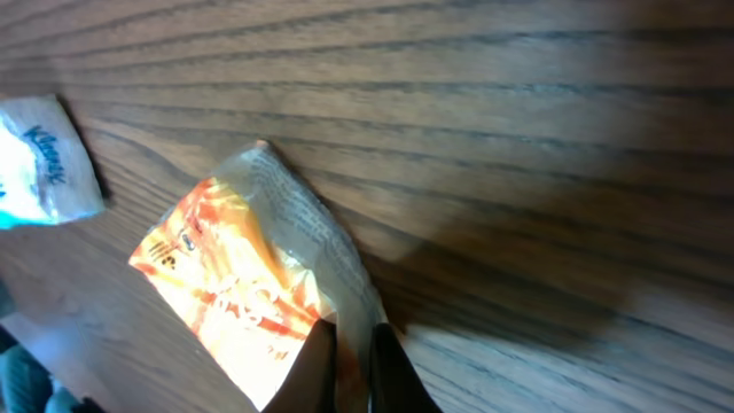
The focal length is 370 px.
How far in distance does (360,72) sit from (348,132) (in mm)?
14

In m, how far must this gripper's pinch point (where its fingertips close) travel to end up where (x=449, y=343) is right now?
0.02

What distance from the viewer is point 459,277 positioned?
8.5 cm

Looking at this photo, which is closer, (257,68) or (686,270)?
(686,270)

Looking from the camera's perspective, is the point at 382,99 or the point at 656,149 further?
the point at 382,99

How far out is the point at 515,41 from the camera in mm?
60

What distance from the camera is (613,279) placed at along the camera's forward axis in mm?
67

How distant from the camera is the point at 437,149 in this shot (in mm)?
75

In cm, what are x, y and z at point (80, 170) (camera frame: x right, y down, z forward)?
(-12.1, -1.5, 15.8)

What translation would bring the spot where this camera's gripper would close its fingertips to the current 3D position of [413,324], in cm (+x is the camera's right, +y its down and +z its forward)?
(1.3, -0.3, 0.4)

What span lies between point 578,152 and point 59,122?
18.7 cm

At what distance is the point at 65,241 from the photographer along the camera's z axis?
23.4 centimetres

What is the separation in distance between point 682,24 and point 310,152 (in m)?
0.07

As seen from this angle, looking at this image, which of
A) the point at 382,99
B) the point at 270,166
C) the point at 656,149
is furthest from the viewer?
the point at 270,166

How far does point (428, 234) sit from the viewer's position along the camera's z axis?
8.5 cm

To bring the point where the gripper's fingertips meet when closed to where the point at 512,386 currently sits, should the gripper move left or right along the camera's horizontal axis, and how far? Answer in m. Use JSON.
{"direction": "right", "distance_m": 0.036}

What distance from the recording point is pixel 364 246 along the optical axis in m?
0.10

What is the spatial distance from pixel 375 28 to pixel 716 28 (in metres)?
0.05

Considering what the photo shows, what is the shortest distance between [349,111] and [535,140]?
3.9 centimetres

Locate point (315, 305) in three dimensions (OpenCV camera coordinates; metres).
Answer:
(-0.011, 0.023, 0.086)

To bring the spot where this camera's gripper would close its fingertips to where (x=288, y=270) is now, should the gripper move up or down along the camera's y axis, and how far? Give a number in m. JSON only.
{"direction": "up", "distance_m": 0.020}

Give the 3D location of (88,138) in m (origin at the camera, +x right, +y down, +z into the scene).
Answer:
(-0.117, -0.028, 0.157)

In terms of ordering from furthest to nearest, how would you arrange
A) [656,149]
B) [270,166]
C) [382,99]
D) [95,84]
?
[95,84]
[270,166]
[382,99]
[656,149]

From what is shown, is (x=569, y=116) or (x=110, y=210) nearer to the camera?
(x=569, y=116)

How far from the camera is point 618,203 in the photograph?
6.2 cm

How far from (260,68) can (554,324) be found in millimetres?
88

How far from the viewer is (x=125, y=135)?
5.50 inches
